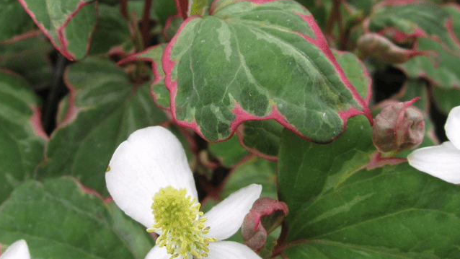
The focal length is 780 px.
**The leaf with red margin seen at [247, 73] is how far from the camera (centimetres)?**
13 cm

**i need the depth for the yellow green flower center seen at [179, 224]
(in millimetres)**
127 mm

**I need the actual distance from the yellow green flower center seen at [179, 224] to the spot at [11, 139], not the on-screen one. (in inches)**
3 in

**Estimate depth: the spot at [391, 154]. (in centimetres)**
13 cm

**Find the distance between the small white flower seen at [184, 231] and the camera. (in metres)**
0.13 m

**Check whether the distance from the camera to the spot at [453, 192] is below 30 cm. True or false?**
True

